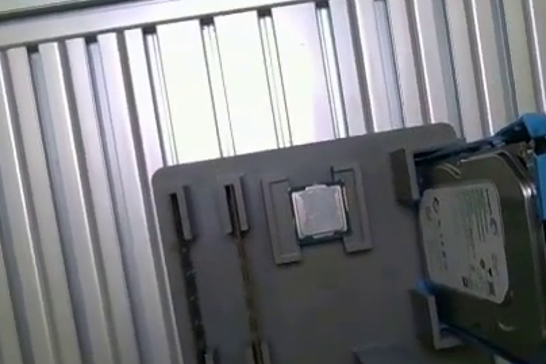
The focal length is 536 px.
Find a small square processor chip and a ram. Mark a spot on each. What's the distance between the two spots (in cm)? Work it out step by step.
Small square processor chip: at (316, 212), depth ≈ 34.7 cm
Ram: at (247, 286), depth ≈ 35.9 cm
Offset across the image ≈ 6.7 cm
Depth offset = 35.9 − 34.7 = 1.2 cm
Total distance = √(offset across the image² + depth offset²) = √(6.7² + 1.2²) = 6.8 cm
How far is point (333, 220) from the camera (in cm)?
34.8
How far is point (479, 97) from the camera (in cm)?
36.7
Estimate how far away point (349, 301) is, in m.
0.362
